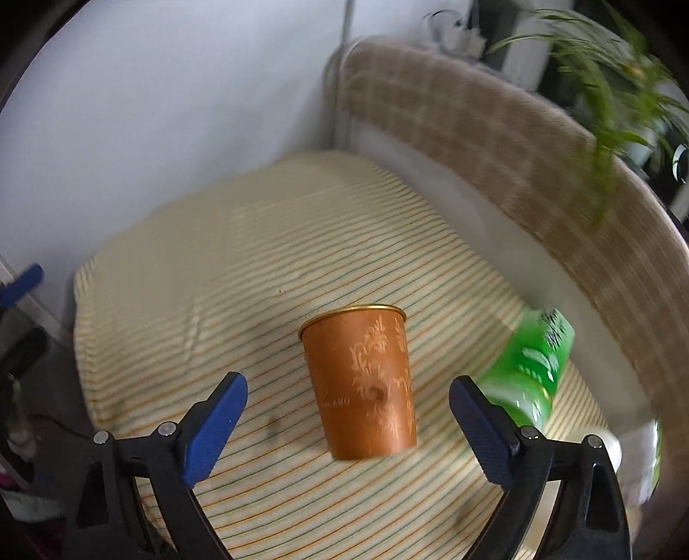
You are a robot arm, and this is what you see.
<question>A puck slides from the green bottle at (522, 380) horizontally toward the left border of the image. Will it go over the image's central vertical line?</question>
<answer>yes</answer>
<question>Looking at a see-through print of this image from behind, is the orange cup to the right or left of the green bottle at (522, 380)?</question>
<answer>right</answer>
